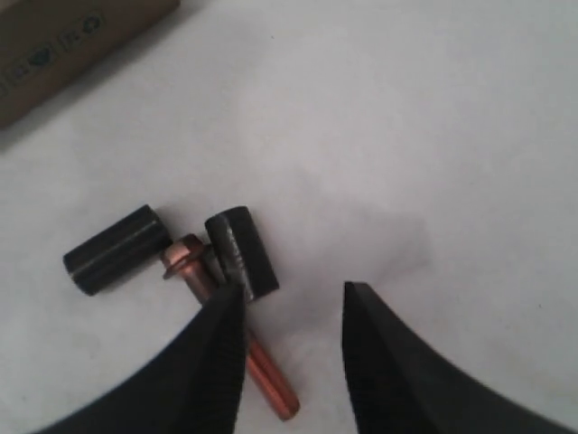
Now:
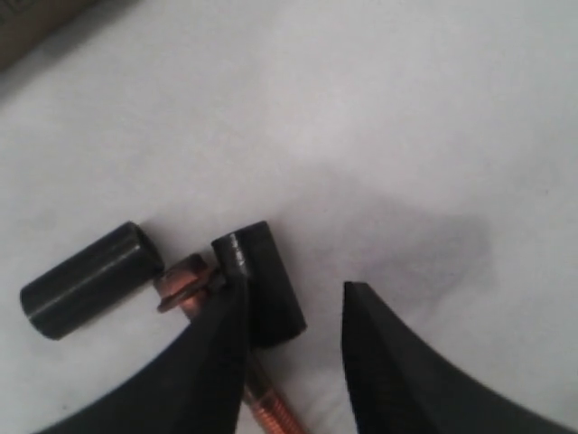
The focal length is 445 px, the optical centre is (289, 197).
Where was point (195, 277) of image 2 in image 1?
[189, 251]
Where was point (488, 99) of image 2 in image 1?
[415, 117]
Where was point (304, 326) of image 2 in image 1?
[277, 286]
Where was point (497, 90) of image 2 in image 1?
[422, 111]
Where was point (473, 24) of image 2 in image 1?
[401, 63]
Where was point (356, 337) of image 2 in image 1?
on the gripper
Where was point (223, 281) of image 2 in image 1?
[213, 253]
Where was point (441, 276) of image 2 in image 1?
[384, 253]
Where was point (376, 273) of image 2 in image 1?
[333, 251]
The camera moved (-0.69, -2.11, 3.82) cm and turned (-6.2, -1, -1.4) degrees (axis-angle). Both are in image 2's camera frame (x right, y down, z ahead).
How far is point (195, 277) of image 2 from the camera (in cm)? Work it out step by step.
Same point in image 1: (189, 251)
Lens distortion: small
With the camera's turn undone = (189, 251) rotated by (6.2, 1, 1.4) degrees = (197, 200)
Shift in y = 200 - 277 = -77 px
Pixels from centre = 200 - 197 = 3 px
Depth = (focal length × move down - pixels from centre × move ahead) / shift = (445 × (-2.11) - 3 × 3.82) / (-77) = (-938.95 - 11.46) / (-77) = -950.41 / (-77) = 12.3 cm
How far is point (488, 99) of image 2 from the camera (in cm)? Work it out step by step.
Same point in image 1: (415, 117)
Lens distortion: small
With the camera's turn undone = (415, 117) rotated by (6.2, 1, 1.4) degrees = (429, 69)
Shift in x = 429 - 488 = -59 px
Pixels from centre = 429 - 289 = 140 px
Depth = (focal length × move right - pixels from centre × move ahead) / shift = (445 × (-0.69) - 140 × 3.82) / (-59) = (-307.05 - 534.8) / (-59) = -841.85 / (-59) = 14.3 cm
